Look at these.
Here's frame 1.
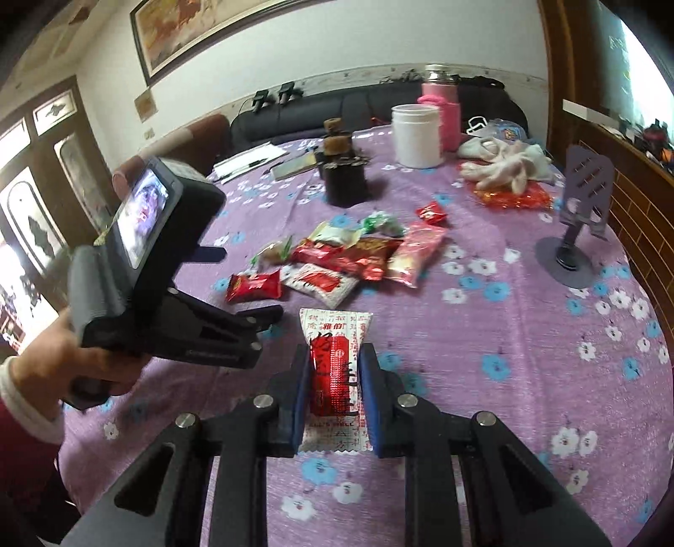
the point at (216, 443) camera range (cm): 6.0
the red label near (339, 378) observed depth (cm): 10.6
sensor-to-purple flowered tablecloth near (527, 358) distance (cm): 14.9
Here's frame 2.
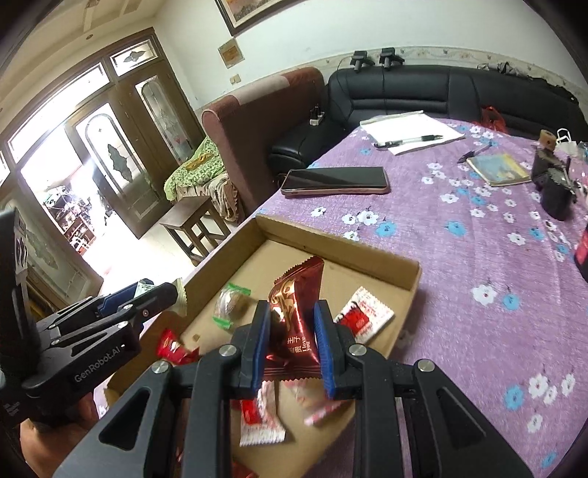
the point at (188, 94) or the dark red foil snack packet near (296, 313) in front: dark red foil snack packet near (296, 313)
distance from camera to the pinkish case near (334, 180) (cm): 32.6
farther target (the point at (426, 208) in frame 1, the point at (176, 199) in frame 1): point at (426, 208) in frame 1
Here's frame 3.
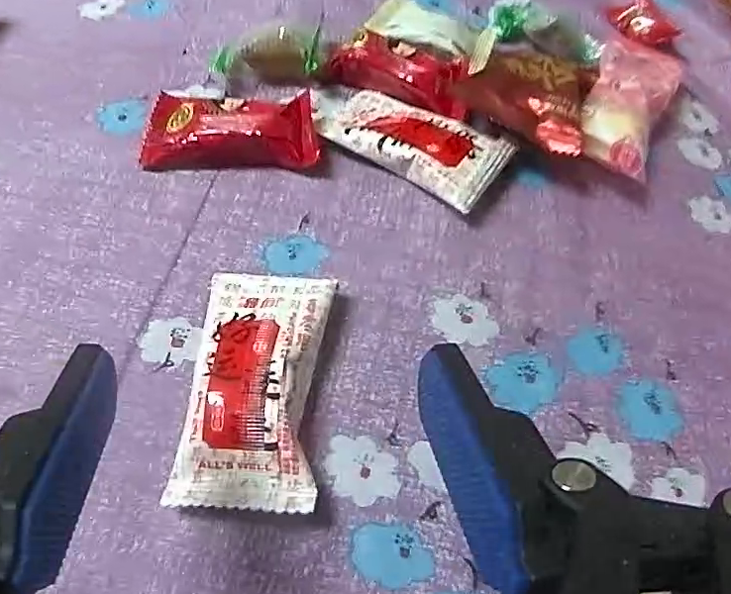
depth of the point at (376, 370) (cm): 17.7
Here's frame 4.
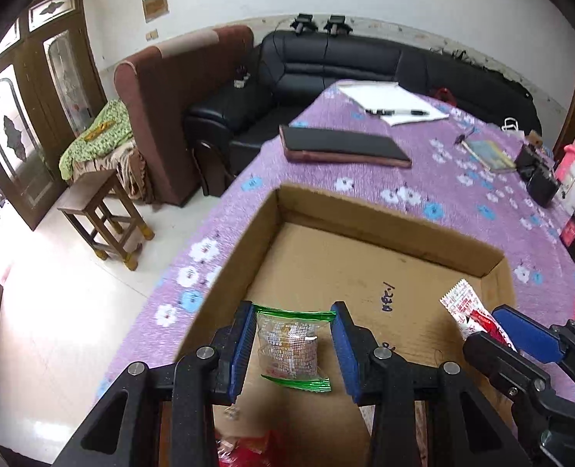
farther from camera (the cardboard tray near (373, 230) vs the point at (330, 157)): point at (330, 157)
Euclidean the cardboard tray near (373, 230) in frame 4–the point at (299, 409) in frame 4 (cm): 13.7
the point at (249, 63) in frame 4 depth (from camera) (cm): 120.6
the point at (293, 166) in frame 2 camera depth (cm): 121.6
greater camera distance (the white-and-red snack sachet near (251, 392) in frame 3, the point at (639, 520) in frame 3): white-and-red snack sachet near (251, 392) in frame 3
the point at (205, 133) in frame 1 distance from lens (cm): 142.2
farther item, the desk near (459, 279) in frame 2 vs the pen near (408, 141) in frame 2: pen
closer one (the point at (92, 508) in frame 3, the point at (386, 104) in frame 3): point at (92, 508) in frame 3
